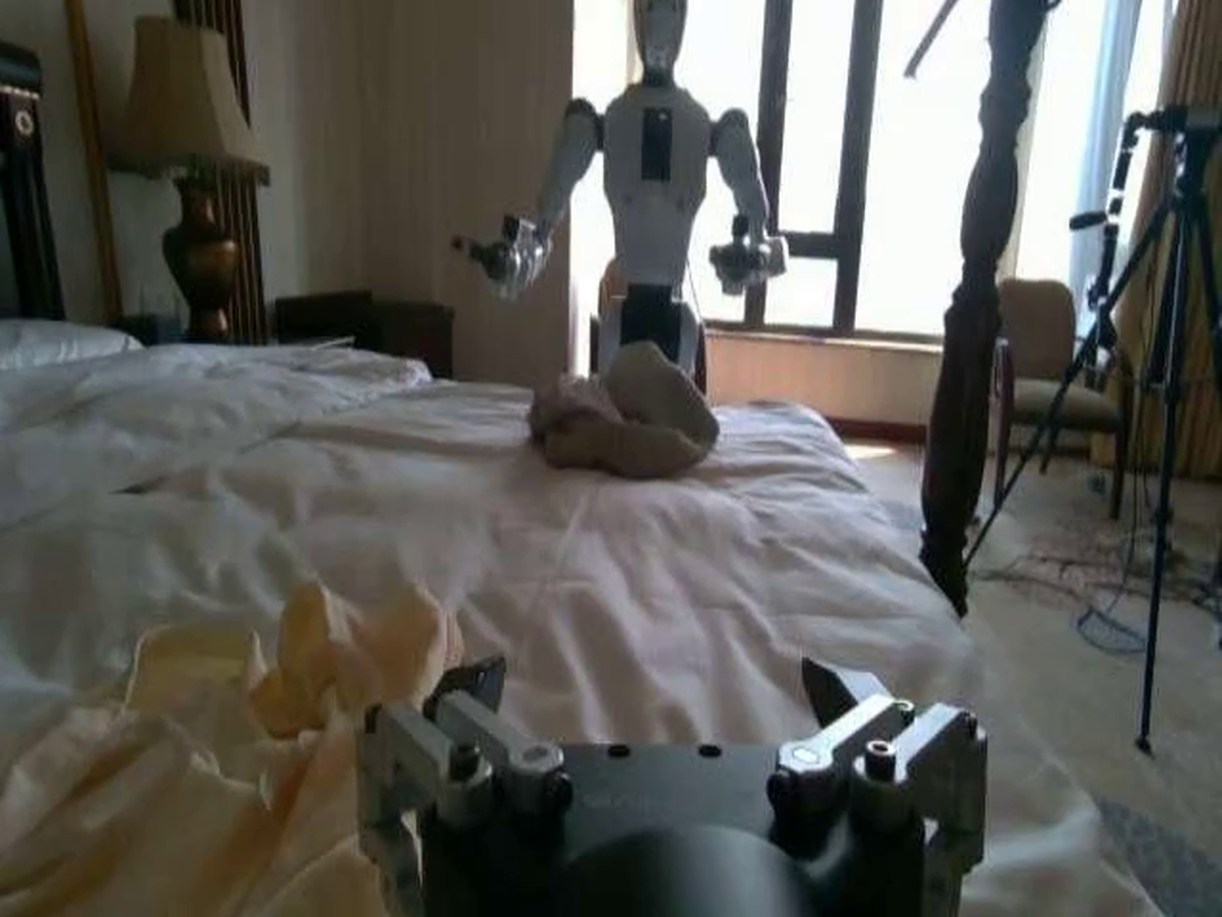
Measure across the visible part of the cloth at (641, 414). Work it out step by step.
Actual span ≈ 28.3 cm
Edges: (547, 458), (696, 389)
Span in the image = √((696 − 547)² + (458 − 389)²) = 164 px
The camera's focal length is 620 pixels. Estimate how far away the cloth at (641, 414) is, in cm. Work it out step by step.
Distance from the camera = focal length × actual span ÷ span in the image = 620 × 28.3 ÷ 164 = 107.0 cm
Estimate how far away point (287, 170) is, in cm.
272.7
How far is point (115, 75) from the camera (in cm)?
189.4
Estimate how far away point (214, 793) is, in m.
0.349
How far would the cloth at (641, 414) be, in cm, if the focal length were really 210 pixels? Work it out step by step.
Distance from the camera = focal length × actual span ÷ span in the image = 210 × 28.3 ÷ 164 = 36.2 cm
